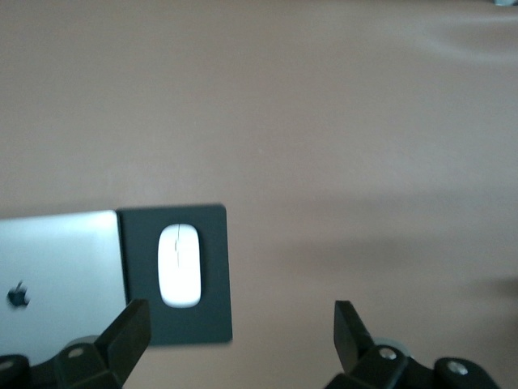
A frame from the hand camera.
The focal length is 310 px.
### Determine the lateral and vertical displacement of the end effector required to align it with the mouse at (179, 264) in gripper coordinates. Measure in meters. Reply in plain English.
In the gripper's frame, pointing the fingers straight at the mouse at (179, 264) calls for a shift of 0.108m to the left and 0.058m down.

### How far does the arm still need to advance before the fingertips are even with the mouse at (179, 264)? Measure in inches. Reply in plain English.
Counting only the direction the gripper points, the mouse at (179, 264) is ahead of the jaw tips by 11.0in.

